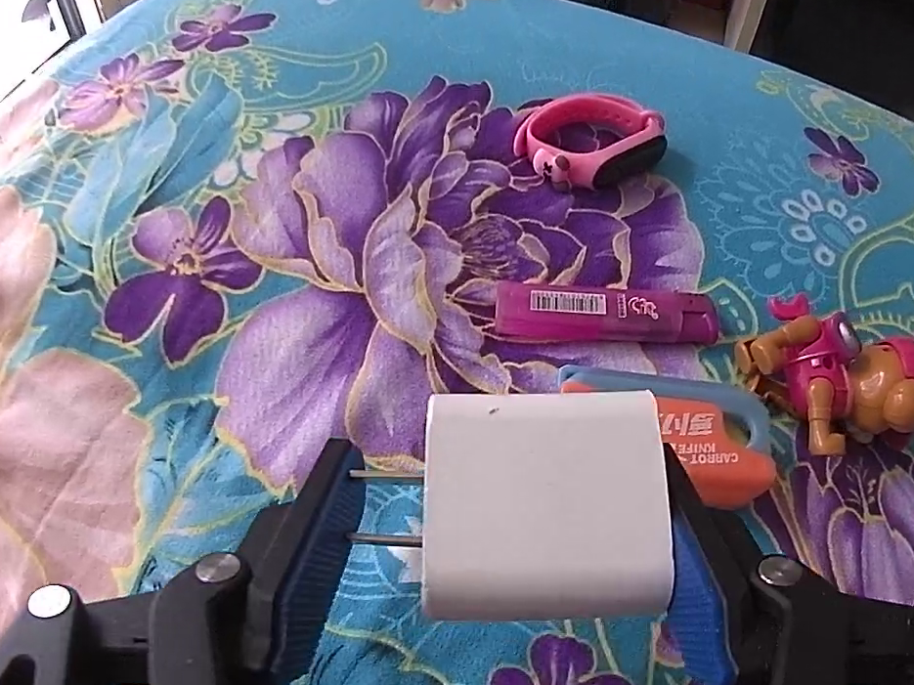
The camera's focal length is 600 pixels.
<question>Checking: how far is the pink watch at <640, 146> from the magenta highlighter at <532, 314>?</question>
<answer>3.8 inches</answer>
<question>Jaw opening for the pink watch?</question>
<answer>2.7 inches</answer>
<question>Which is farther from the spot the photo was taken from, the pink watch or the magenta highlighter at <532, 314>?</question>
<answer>the pink watch</answer>
